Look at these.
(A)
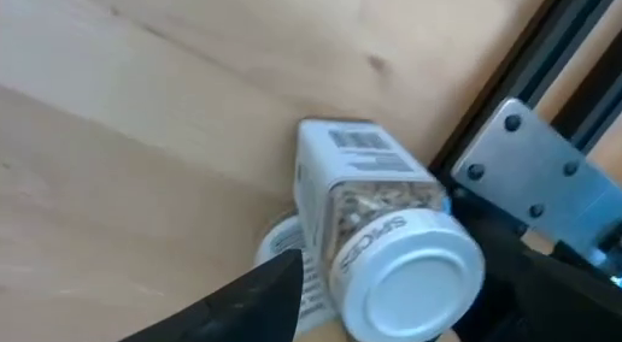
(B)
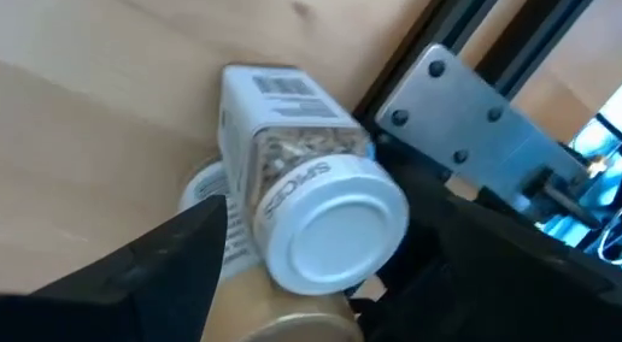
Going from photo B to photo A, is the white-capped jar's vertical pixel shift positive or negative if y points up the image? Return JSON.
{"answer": "negative"}
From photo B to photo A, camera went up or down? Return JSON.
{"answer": "up"}
